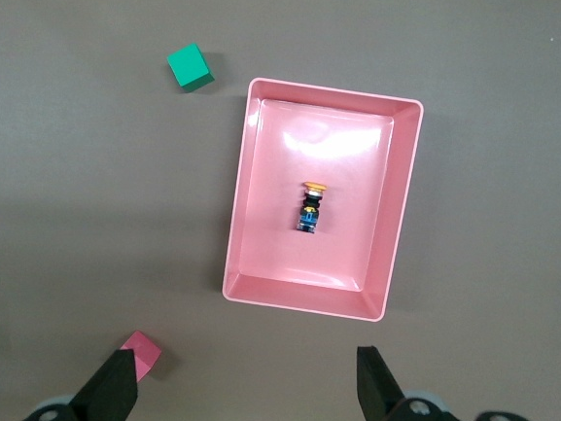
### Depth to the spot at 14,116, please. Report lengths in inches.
around 24.5 in

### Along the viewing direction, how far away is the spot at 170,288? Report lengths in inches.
around 25.9 in

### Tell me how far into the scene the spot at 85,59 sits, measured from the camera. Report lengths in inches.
around 24.0 in

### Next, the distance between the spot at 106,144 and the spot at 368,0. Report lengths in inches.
around 18.9 in

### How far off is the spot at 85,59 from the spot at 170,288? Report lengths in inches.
around 16.1 in

